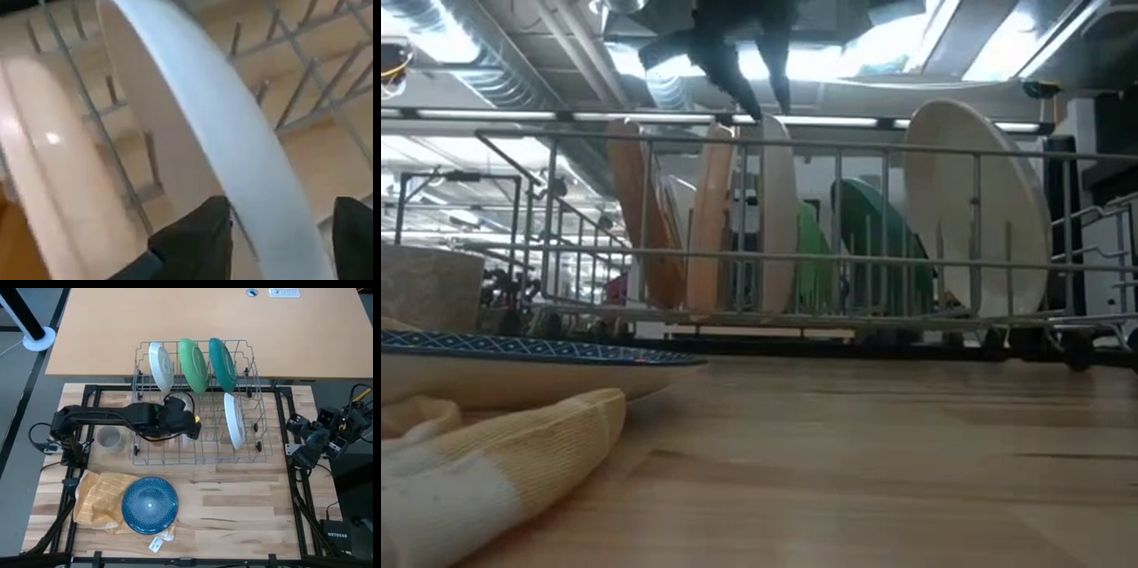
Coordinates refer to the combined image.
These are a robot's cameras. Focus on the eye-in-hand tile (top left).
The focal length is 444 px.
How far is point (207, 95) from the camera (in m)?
0.126
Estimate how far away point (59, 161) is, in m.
0.130
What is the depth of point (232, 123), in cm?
12.4
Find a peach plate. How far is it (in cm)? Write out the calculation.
Position in the image: (47, 177)
Endpoints: (14, 180), (95, 146)
Size in the image = sqrt((95 - 14)**2 + (180 - 146)**2) = 88 px
Actual size ~ 2.5 cm
Distance from the camera = focal length * actual size / size in the image = 444 * 2.5 / 88 = 12.6 cm
